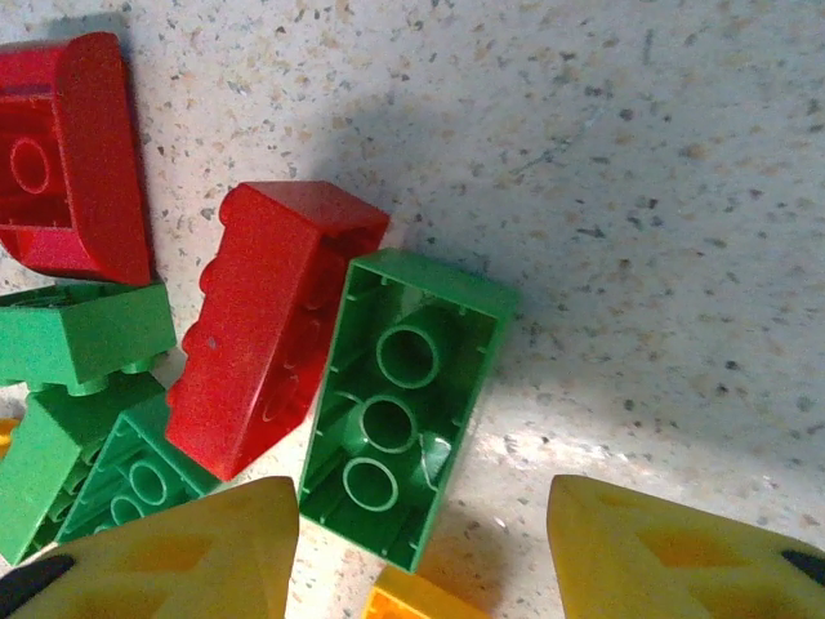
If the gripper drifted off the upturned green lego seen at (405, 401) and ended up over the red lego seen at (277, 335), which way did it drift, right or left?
Left.
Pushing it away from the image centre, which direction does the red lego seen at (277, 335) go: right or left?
Left.
